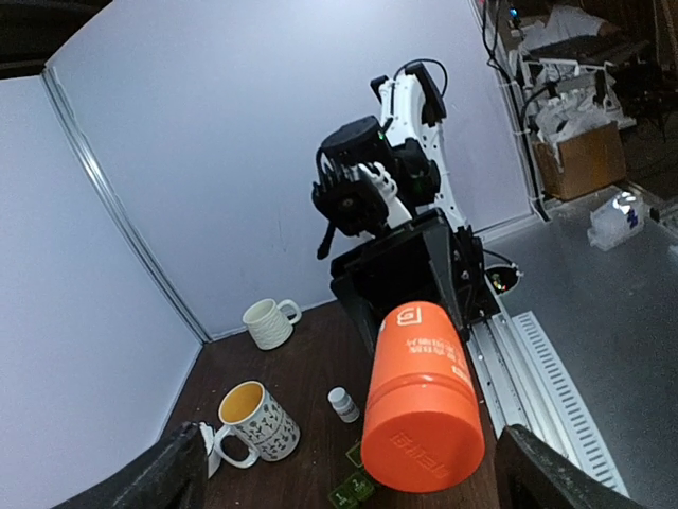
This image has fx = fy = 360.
Relative to the gripper, how far over to the left or right is the patterned mug located at 257,414?
Answer: 137 mm left
Give me the side offset to the orange cap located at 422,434, measured from the fingertips.
Answer: 27 mm right
Tell me how much farther the gripper must advance to line up with the patterned mug located at 257,414.
Answer: 285 mm
